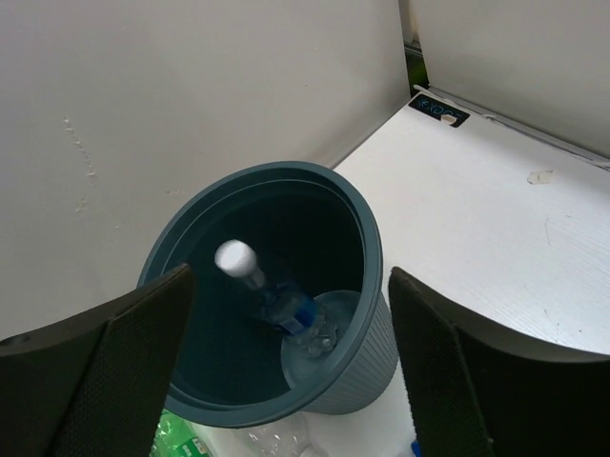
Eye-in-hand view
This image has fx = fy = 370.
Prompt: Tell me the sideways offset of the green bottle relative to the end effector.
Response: left by 15.6 cm

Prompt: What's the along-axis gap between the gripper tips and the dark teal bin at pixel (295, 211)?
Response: 18.8 cm

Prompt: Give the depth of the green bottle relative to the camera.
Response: 46.8 cm

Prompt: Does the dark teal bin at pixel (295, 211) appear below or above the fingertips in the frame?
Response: above

